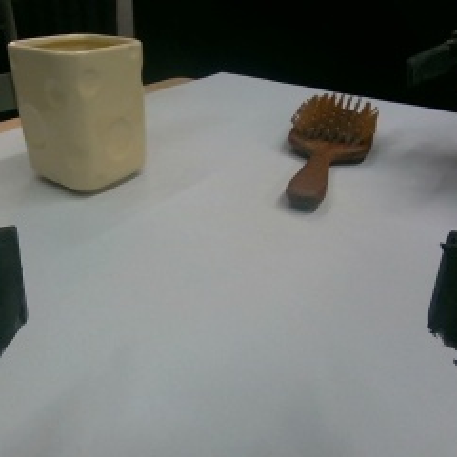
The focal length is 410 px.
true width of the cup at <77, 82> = 9.8 cm
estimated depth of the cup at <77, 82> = 28.7 cm
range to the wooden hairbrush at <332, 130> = 41.9 cm
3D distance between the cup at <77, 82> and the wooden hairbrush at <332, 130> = 25.9 cm
